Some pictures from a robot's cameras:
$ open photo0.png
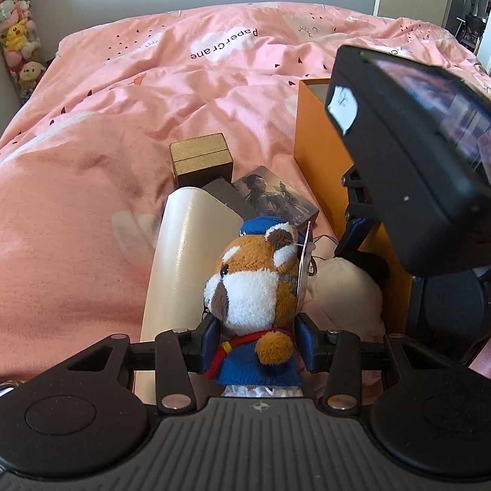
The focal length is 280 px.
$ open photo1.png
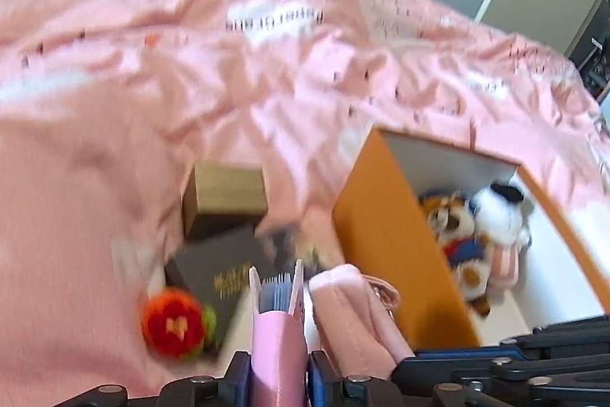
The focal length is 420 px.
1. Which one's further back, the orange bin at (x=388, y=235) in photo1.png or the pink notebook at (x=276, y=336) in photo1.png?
The orange bin.
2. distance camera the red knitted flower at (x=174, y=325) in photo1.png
24.9 cm.
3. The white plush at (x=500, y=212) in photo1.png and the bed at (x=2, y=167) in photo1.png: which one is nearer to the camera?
The bed.
